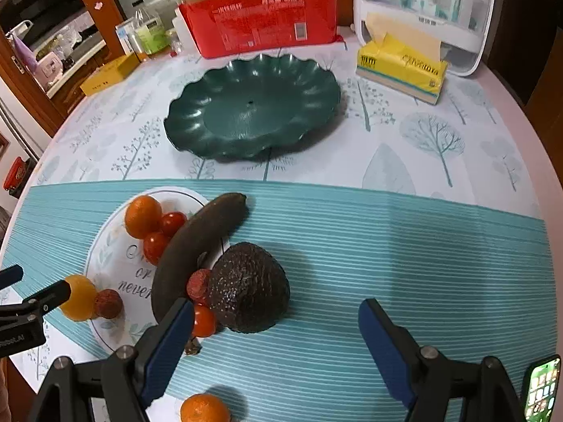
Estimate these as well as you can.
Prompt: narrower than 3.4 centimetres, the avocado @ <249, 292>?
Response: No.

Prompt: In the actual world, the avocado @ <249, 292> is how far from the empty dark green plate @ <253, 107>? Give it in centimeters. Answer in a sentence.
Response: The segment joining the avocado @ <249, 292> and the empty dark green plate @ <253, 107> has a length of 25.2 centimetres.

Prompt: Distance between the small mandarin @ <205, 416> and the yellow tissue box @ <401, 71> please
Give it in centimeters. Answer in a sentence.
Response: The distance of the small mandarin @ <205, 416> from the yellow tissue box @ <401, 71> is about 44.8 centimetres.

